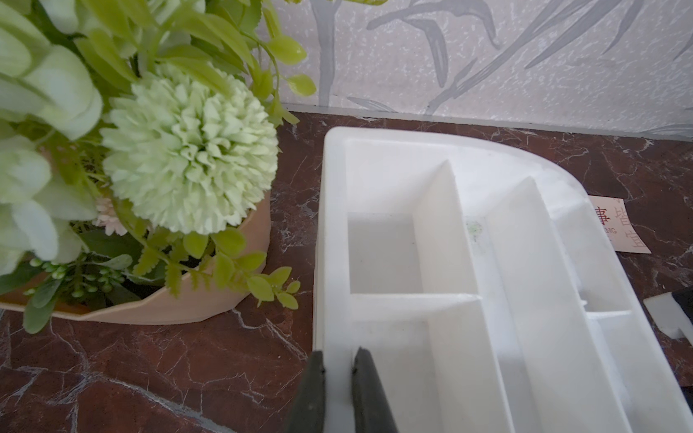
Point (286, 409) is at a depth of 0.302 metres.
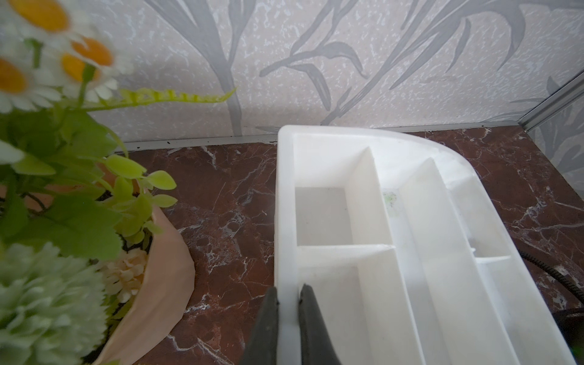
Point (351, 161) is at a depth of 0.151 metres.
